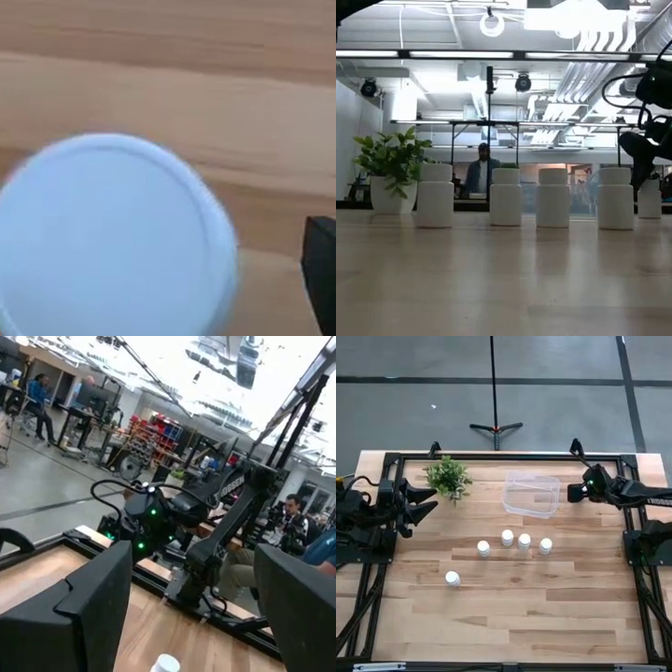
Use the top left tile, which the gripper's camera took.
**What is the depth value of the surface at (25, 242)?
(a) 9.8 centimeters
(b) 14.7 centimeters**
(a) 9.8 centimeters

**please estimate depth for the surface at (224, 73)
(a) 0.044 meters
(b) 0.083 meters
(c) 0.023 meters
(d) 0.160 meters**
(d) 0.160 meters

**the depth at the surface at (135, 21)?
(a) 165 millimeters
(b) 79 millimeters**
(a) 165 millimeters

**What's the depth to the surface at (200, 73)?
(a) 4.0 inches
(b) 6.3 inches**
(b) 6.3 inches

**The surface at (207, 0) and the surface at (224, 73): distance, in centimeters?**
2.1 centimeters

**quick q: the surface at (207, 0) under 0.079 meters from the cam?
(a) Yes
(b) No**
(b) No

